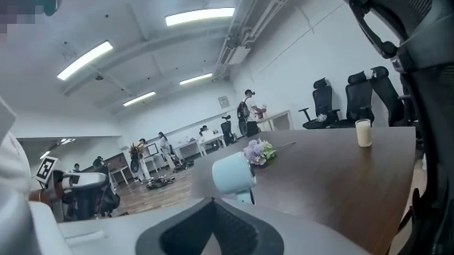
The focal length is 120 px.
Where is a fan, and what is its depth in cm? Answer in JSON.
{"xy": [234, 172], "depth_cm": 17.0}
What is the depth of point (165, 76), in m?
4.04
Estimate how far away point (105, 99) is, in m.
3.64
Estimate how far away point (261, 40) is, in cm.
277.8
